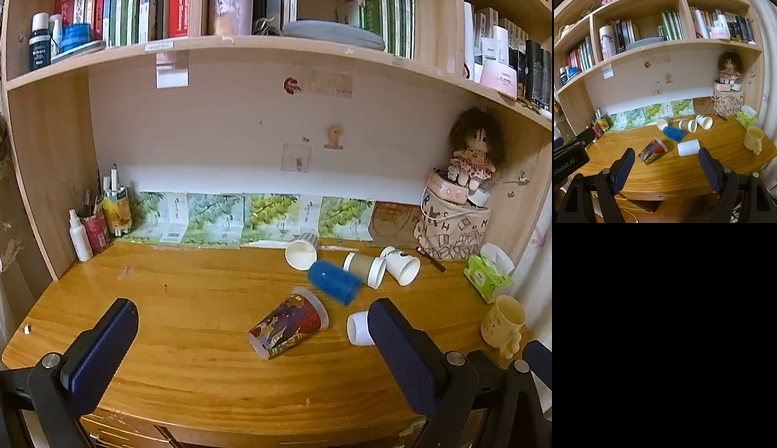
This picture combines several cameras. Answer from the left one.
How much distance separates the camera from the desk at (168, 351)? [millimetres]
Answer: Looks like 398 millimetres.
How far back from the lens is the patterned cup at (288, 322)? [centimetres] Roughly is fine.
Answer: I'd say 40 centimetres.
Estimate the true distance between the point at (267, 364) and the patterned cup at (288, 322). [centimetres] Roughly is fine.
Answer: Just about 8 centimetres.
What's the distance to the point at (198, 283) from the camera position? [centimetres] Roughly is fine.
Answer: About 56 centimetres from the camera.
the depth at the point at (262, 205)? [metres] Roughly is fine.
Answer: About 0.74 metres from the camera.
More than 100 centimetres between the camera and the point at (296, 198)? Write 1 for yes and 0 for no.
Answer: 0
